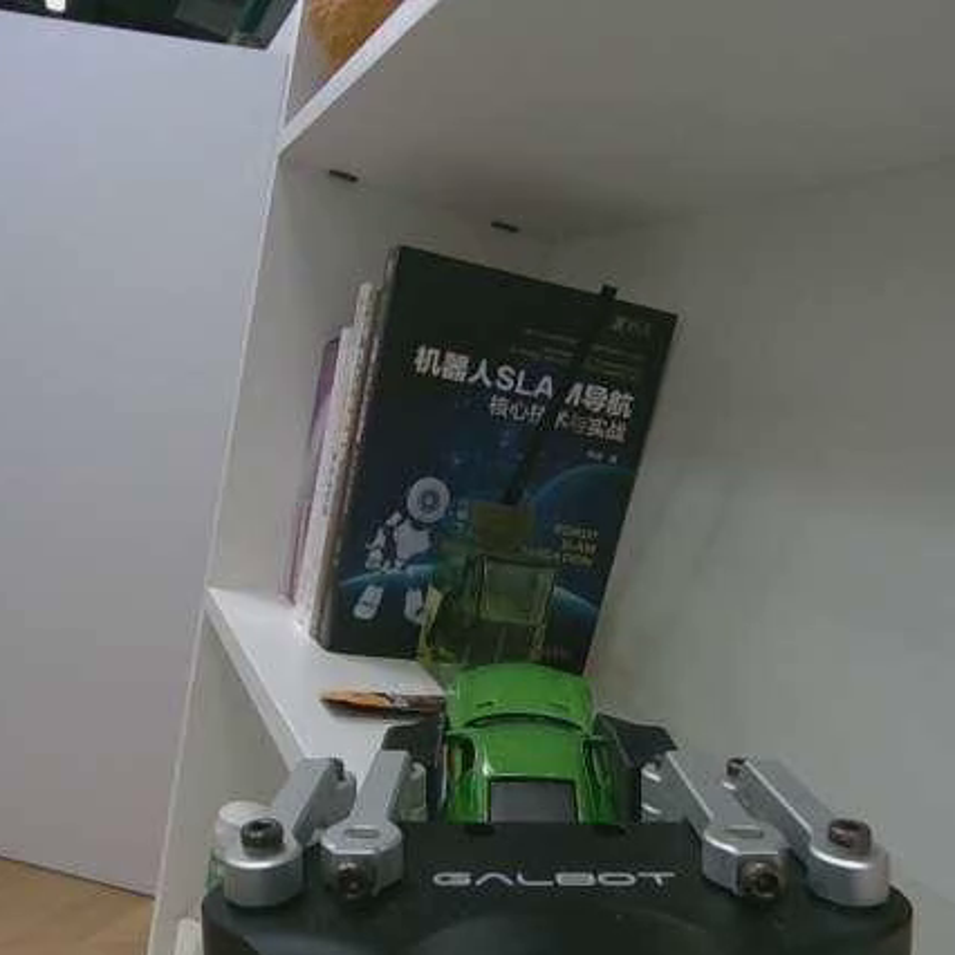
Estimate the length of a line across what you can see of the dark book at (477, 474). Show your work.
Physical size ≈ 18.7 cm
Edge pixels: (356, 444), (623, 511)
Size in the image = √((623 - 356)² + (511 - 444)²) = 275 px
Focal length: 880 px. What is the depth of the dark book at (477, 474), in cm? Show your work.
Depth = focal length × physical size / size in the image = 880 × 18.7 / 275 = 59.8 cm
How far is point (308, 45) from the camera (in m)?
0.634
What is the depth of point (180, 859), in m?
0.719
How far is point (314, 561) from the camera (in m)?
0.616
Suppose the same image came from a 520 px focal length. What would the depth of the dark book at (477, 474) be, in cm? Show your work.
Depth = focal length × physical size / size in the image = 520 × 18.7 / 275 = 35.4 cm
